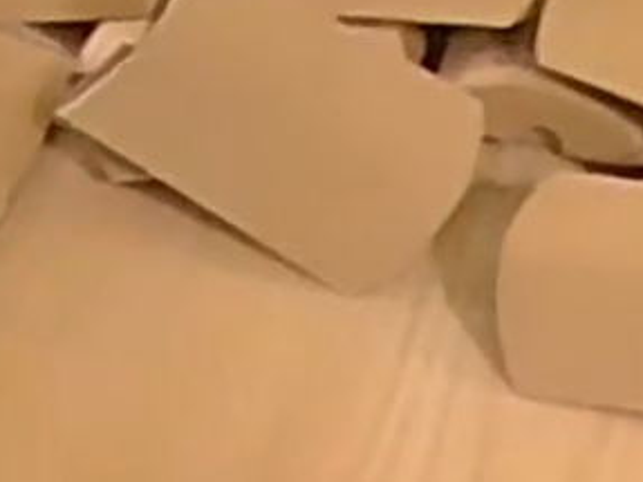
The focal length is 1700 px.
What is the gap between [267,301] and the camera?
0.372 m

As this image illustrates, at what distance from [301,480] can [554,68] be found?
0.127 m

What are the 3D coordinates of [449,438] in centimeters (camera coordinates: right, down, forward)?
(2.6, 4.1, 34.9)

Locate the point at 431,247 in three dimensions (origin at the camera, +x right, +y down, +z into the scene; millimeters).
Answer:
(25, 2, 387)

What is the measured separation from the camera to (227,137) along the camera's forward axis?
39.3 centimetres

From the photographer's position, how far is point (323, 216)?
38.6cm

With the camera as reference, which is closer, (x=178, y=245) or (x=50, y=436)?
(x=50, y=436)

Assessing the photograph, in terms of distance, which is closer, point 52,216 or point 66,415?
point 66,415

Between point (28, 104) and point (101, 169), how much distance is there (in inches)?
1.11

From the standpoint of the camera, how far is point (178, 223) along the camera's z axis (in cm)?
38.5

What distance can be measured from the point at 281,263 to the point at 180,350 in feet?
0.110

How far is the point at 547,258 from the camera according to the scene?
1.219ft

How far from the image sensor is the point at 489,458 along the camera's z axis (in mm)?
346

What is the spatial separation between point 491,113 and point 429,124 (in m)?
0.016

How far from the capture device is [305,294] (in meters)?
0.375

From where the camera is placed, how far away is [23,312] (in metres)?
0.367

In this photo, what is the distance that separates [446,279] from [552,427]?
4.8 cm

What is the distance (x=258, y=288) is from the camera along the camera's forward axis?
37.5 centimetres

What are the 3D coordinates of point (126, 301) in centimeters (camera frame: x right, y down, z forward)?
(-4.2, 1.3, 36.9)

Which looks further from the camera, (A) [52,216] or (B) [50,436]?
(A) [52,216]

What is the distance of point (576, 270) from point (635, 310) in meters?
0.016
